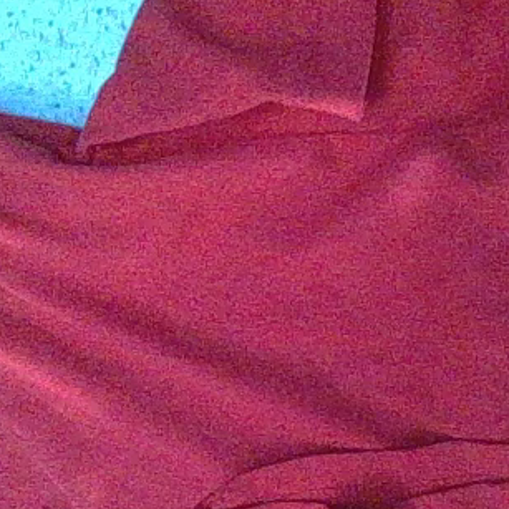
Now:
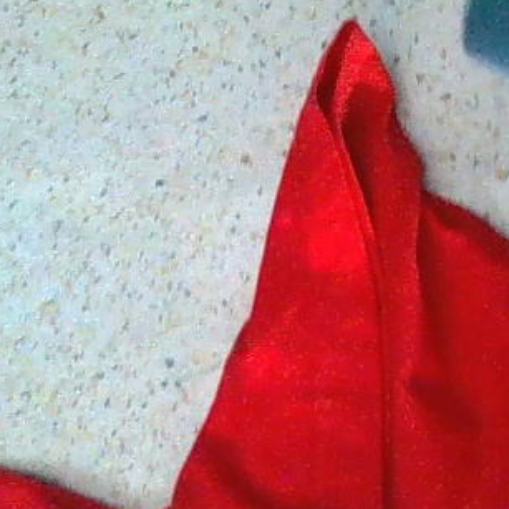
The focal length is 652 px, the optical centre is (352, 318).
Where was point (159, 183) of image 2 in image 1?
out of view
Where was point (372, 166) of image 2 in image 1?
out of view
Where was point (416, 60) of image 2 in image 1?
out of view
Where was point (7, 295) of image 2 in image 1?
out of view
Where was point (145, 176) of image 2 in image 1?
out of view
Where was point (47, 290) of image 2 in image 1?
out of view
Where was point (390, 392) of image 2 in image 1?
out of view
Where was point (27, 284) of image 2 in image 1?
out of view
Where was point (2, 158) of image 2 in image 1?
out of view
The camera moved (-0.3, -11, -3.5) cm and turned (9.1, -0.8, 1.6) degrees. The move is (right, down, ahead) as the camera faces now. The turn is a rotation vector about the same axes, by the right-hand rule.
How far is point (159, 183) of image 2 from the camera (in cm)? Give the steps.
Same point in image 1: out of view, so can't triangulate
Estimated depth ≈ 24.9 cm
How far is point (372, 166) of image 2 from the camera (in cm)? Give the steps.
Same point in image 1: out of view, so can't triangulate
Estimated depth ≈ 19.9 cm
